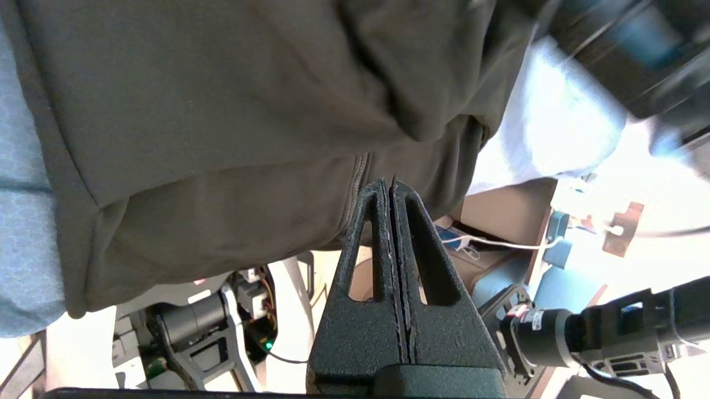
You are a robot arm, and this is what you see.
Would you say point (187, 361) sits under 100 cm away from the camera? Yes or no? Yes.
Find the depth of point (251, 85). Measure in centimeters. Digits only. 23.6
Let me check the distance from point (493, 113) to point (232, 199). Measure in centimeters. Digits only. 34.7
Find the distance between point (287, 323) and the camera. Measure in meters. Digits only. 0.868
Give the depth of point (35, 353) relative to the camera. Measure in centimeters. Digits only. 52.9
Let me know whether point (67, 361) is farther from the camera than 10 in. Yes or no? Yes.
